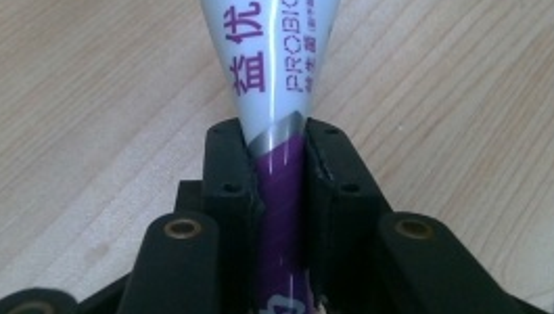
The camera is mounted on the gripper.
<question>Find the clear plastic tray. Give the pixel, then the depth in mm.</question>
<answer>Not in frame</answer>
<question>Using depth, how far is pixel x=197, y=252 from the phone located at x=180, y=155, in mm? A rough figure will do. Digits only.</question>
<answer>Phone not visible</answer>
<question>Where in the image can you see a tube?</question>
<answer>x=281, y=38</answer>
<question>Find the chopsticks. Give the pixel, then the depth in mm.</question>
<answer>No chopsticks visible</answer>
